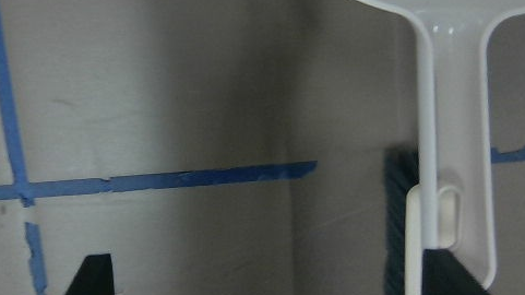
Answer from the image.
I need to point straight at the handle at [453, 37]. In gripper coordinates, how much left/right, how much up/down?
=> Right by 4.1 in and up by 2.7 in
